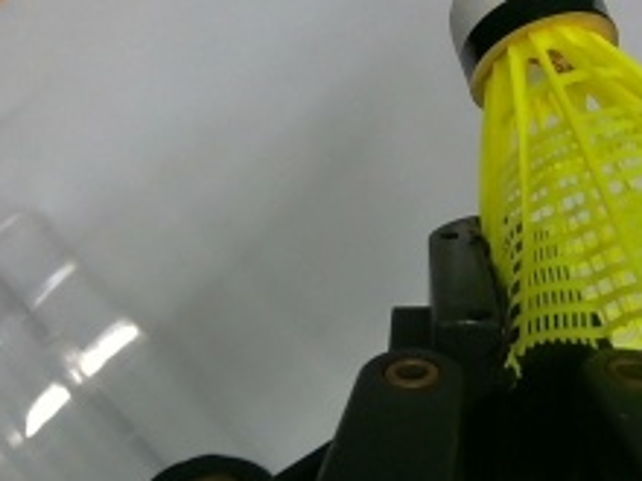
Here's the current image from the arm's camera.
Q: How far is pixel [234, 255] from where the picture was taken (cm)? Just the number.
A: 25.7
Q: Which would the camera see as farther away: pixel [442, 441] or pixel [51, 217]?
A: pixel [51, 217]
Q: Straight-line distance, pixel [322, 377] to pixel [138, 147] (cm)? Just the number.
A: 11.8
